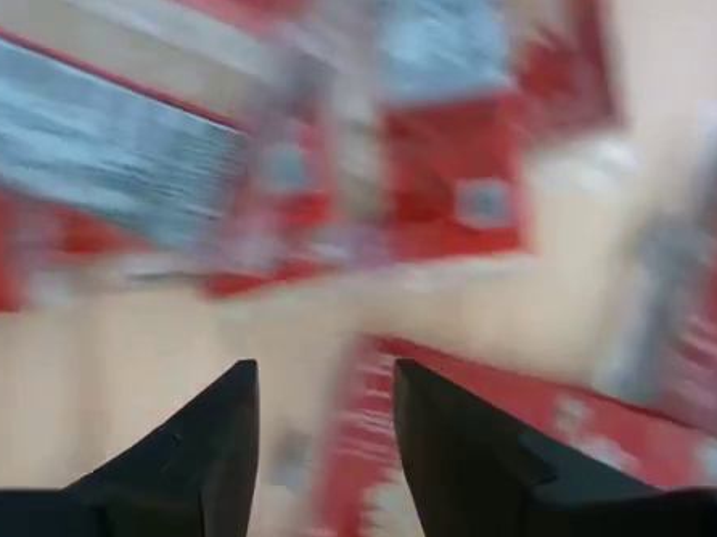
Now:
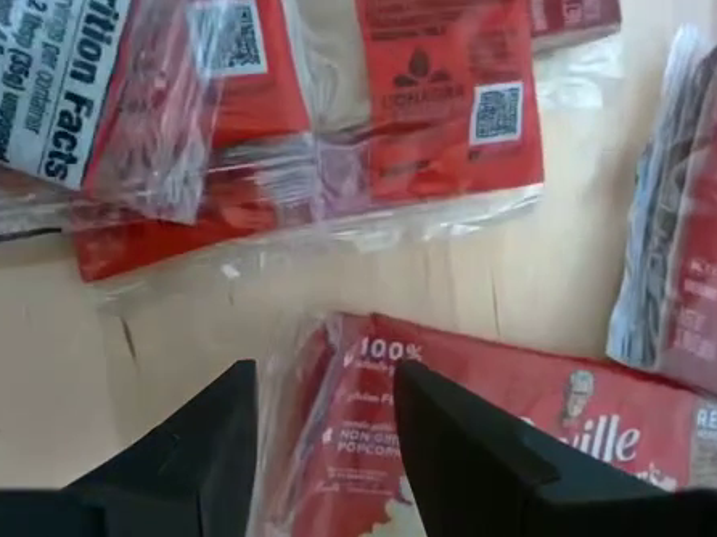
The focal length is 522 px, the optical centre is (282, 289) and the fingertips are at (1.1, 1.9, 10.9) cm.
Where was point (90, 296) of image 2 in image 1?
[212, 313]
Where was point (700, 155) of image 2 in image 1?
out of view
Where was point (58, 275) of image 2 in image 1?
[194, 299]
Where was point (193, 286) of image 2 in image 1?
[277, 310]
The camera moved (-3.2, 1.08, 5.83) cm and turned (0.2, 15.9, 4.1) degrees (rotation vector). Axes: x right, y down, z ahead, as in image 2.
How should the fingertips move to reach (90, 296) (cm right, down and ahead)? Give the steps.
In image 1: (212, 313)
Lens distortion: small
Without the rotation = (212, 313) rotated by (-0.2, -15.9, -4.1) degrees = (57, 328)
Shift in x = 57 - 90 = -33 px
Pixels from centre = 57 - 282 = -225 px
Depth = (focal length * move right - pixels from centre * move ahead) / shift = (522 * (-3.2) - (-225) * 5.83) / (-33) = (-1670.4 - (-1311.75)) / (-33) = -358.65 / (-33) = 10.9 cm
Right of the camera = (x - centre x) * depth / focal length = (90 - 282) * 10.9 / 522 = -4.0 cm
Down from the camera = (y - centre y) * depth / focal length = (296 - 289) * 10.9 / 522 = 0.1 cm
Offset = (right, down, depth) - fingertips = (-4.0, 0.1, 10.9) - (1.1, 1.9, 10.9) = (-5.1, -1.8, 0.0) cm
Would closing now pinch that exact spot? no
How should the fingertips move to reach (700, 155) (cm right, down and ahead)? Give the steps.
In image 1: out of view, so can't triangulate
Depth: about 15.8 cm
Right of the camera: about 12.8 cm
Down from the camera: about -4.1 cm
Offset = (right, down, depth) - fingertips = (12.8, -4.1, 15.8) - (1.1, 1.9, 10.9) = (11.7, -6.0, 4.9) cm
Would closing now pinch that exact spot? no
